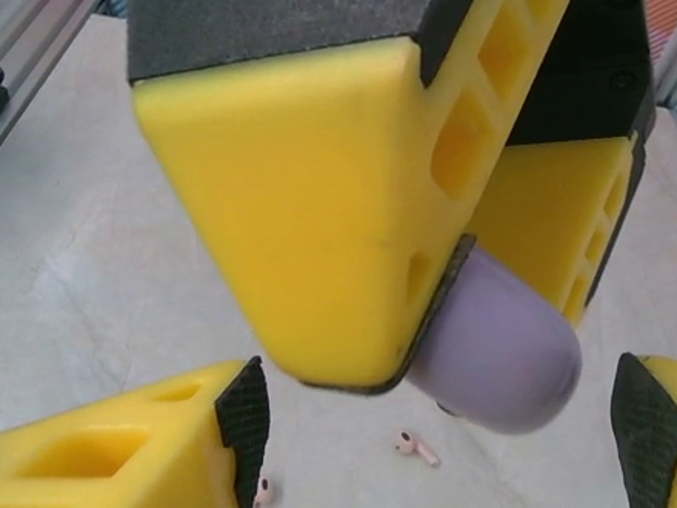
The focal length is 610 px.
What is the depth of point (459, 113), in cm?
6.7
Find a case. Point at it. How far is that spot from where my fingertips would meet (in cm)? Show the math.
Where the fingertips would meet: pixel (440, 393), depth: about 9.3 cm
Case: pixel (503, 345), depth: about 7.7 cm
Ahead = object depth - fingertip depth = 7.7 - 9.3 = -1.6 cm
Right of the fingertips: about 0.8 cm
Down from the fingertips: about -1.2 cm
Total distance = sqrt(ahead^2 + right^2 + down^2) = sqrt((-1.6)^2 + 0.8^2 + (-1.2)^2) = 2.2 cm
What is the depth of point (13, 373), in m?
0.37
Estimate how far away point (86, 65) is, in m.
0.59
